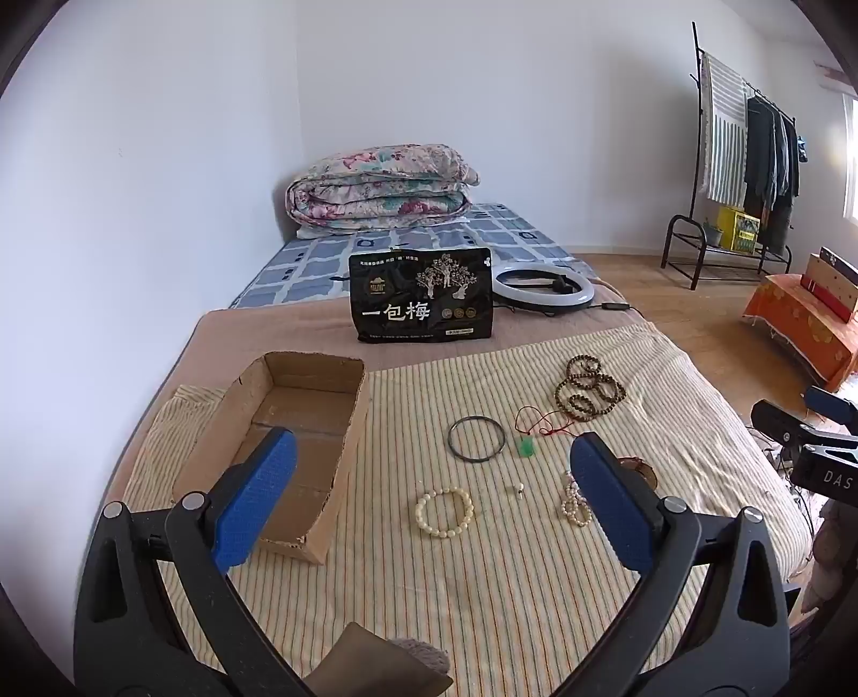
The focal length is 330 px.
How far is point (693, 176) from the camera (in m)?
1.569
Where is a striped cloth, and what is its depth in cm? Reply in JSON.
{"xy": [523, 594], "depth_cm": 22.5}
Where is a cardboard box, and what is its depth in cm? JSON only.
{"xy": [314, 395], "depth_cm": 44.7}
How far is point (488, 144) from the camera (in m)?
1.508
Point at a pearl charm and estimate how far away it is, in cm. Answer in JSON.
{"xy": [460, 492], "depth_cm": 32.2}
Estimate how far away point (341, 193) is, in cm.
114.1
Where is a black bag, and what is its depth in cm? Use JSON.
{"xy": [406, 296], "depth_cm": 54.6}
